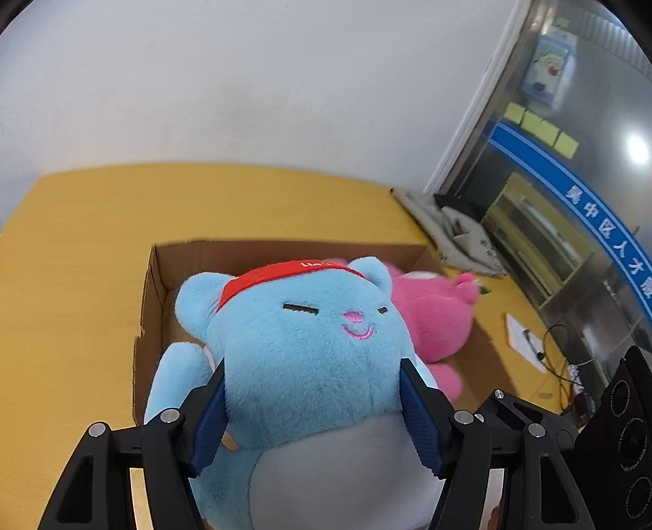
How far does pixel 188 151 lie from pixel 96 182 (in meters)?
0.249

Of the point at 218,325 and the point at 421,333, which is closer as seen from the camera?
the point at 218,325

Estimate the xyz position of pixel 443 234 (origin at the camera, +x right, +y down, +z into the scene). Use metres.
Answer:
(0.324, -0.088, 0.705)

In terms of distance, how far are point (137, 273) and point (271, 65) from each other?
0.544 m

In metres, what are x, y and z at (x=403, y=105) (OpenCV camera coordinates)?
(0.239, -0.495, 0.713)

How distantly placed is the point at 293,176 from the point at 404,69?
1.529ft

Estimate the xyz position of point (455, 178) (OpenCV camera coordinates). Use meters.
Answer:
(0.523, -0.358, 0.974)

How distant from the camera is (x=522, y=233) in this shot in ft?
2.594

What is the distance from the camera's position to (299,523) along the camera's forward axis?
6.5cm

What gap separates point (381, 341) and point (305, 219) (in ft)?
1.602

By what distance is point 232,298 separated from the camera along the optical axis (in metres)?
0.119

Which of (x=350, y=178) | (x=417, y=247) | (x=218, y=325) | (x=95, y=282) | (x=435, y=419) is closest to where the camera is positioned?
(x=435, y=419)

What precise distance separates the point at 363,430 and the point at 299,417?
0.083 ft

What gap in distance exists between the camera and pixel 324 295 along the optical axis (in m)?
0.117

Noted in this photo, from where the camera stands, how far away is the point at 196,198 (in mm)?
507

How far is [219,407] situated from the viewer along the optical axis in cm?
8.3

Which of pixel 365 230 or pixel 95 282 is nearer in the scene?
pixel 95 282

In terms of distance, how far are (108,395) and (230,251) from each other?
233mm

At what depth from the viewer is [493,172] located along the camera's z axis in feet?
2.854

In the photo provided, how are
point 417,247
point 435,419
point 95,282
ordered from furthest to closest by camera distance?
point 417,247, point 95,282, point 435,419

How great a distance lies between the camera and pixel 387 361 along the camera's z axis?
0.106 metres

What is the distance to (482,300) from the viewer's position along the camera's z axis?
606mm

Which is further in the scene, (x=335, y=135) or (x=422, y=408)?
(x=335, y=135)
